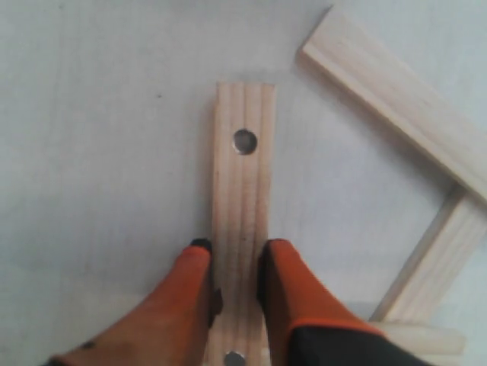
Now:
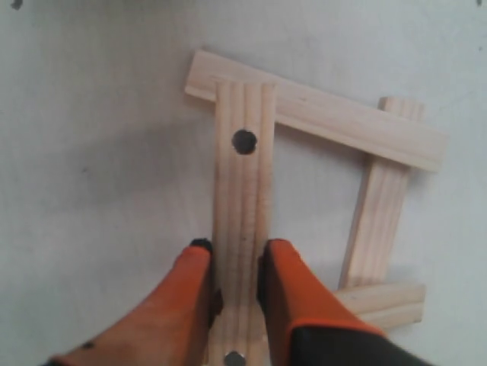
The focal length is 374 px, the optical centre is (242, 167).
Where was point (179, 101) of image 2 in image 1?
[292, 58]
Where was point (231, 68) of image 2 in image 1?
[363, 41]
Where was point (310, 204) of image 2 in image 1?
[383, 222]
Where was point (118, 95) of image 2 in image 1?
[229, 26]
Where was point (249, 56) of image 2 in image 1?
[384, 35]
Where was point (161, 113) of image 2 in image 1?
[268, 65]
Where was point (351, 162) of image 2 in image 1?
[441, 190]
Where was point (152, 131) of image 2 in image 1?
[251, 82]
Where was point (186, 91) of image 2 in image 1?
[304, 49]
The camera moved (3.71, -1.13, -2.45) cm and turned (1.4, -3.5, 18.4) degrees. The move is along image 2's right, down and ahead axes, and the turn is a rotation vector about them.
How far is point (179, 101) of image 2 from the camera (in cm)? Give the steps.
Same point in image 1: (292, 58)
Lens distortion: small
Corrected for the turn = (292, 58) rotated by (-1.4, 3.5, -18.4) degrees = (279, 53)
Shift in x = 279 - 179 = 100 px
Pixels from centre = 279 - 242 = 37 px
Depth = (focal length * move right - pixels from centre * move ahead) / shift = (374 * 3.71 - 37 * (-2.45)) / 100 = (1387.54 - (-90.65)) / 100 = 1478.19 / 100 = 14.8 cm
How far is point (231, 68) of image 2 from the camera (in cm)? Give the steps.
Same point in image 1: (363, 41)
Lens distortion: small
Corrected for the turn = (363, 41) rotated by (-1.4, 3.5, -18.4) degrees = (342, 13)
Shift in x = 342 - 231 = 111 px
Pixels from centre = 342 - 242 = 100 px
Depth = (focal length * move right - pixels from centre * move ahead) / shift = (374 * 3.71 - 100 * (-2.45)) / 111 = (1387.54 - (-245)) / 111 = 1632.54 / 111 = 14.7 cm
